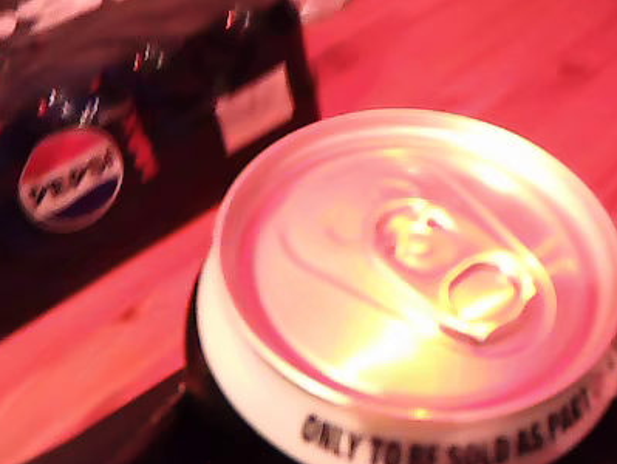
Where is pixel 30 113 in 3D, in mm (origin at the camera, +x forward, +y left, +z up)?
(401, 152, 65)

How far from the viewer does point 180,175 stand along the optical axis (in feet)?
1.542

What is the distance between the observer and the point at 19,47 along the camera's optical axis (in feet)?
1.523

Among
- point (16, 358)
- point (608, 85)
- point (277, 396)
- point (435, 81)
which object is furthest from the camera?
point (435, 81)

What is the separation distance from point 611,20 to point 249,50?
367 millimetres

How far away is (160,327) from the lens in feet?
1.394

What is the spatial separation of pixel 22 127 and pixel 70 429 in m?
0.164

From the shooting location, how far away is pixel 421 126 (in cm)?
10.5

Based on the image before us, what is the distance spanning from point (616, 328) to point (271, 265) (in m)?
0.043

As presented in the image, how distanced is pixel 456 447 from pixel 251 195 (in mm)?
43

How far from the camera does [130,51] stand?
43.5 cm

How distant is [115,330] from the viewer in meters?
0.429

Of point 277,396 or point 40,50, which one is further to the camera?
point 40,50

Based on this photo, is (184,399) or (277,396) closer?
(277,396)

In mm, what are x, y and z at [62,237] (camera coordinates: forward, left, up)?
(433, 145, -3)

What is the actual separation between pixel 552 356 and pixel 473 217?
2.3 centimetres

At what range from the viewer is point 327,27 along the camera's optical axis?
2.288 ft

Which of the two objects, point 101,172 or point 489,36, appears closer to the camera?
point 101,172

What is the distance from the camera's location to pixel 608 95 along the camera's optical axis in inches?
21.30

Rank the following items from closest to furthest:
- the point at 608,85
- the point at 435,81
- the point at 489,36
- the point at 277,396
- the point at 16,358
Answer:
the point at 277,396, the point at 16,358, the point at 608,85, the point at 435,81, the point at 489,36

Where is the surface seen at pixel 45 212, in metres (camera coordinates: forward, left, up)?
(0.420, 0.151, 0.011)

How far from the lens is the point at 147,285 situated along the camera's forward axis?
45.4cm
